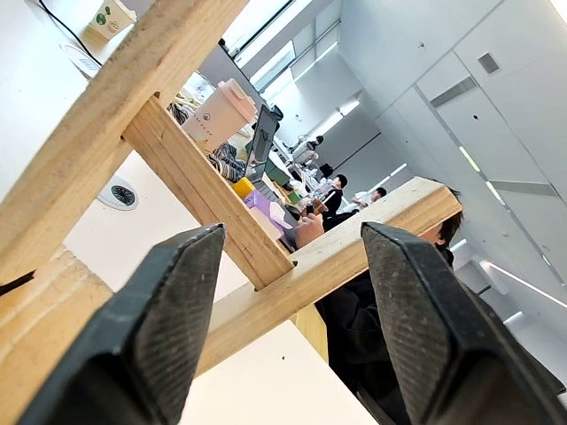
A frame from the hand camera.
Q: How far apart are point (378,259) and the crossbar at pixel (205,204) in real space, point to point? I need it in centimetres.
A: Roughly 9.9 centimetres in a straight line.
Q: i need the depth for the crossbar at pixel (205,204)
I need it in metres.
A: 0.148 metres, roughly.
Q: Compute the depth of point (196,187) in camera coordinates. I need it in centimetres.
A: I'd say 14.6 centimetres.
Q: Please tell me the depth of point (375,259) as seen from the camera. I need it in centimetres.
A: 9.1 centimetres, roughly.
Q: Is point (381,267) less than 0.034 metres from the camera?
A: No
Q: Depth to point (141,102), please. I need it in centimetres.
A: It's about 12.8 centimetres away.
